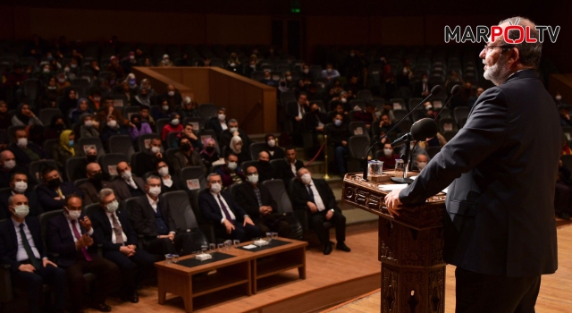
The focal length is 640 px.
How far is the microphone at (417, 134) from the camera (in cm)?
186.7
